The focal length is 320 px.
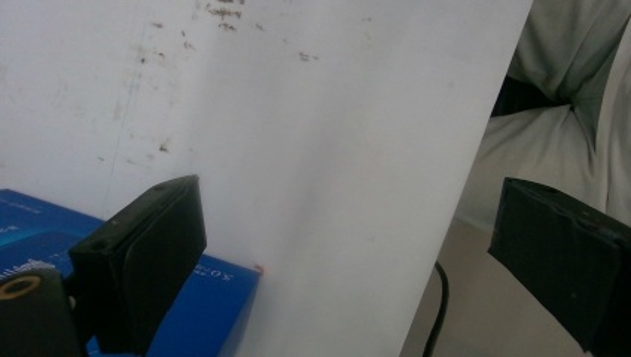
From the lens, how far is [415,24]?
10.24 inches

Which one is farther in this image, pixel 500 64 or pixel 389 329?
pixel 389 329

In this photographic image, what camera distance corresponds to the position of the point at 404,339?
0.290 meters

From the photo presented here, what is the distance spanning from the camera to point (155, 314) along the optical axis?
74 mm

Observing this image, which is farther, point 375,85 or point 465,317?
point 465,317

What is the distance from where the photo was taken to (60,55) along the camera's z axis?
0.900 feet

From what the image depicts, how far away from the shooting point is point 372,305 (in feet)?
0.944

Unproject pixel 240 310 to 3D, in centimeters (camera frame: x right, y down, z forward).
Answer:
(-5.4, 9.3, 22.9)

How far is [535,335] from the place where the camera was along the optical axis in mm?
974

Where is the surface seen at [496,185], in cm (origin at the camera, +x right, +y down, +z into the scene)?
(22.1, 0.8, 39.5)

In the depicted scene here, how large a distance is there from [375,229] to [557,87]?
1.152 feet

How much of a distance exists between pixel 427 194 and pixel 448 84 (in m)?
0.093

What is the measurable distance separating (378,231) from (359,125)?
92 millimetres

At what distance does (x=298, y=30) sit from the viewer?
0.865 feet

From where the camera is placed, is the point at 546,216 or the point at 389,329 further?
the point at 389,329

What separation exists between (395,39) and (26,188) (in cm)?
34.9

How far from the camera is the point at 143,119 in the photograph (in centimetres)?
27.7
